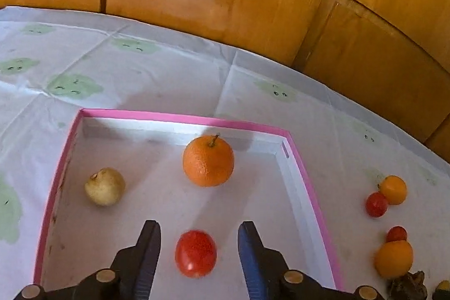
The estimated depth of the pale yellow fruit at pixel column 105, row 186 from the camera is 0.155 m.
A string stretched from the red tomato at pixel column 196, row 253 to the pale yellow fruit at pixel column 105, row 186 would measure 0.071 m.
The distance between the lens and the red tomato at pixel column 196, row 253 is 0.142 m.
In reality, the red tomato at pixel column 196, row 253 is 0.026 m wide.
